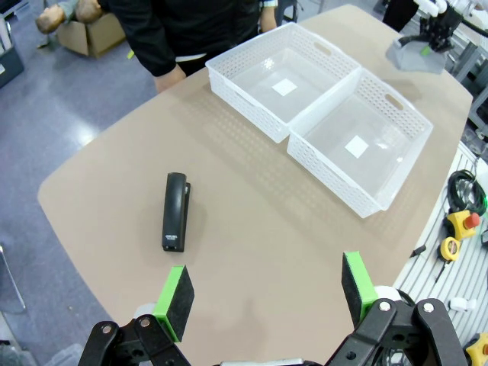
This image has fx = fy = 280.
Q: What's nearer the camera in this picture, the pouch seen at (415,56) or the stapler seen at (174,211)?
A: stapler
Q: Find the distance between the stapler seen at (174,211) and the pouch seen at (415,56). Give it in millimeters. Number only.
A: 698
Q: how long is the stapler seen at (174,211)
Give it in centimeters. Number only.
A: 11.7
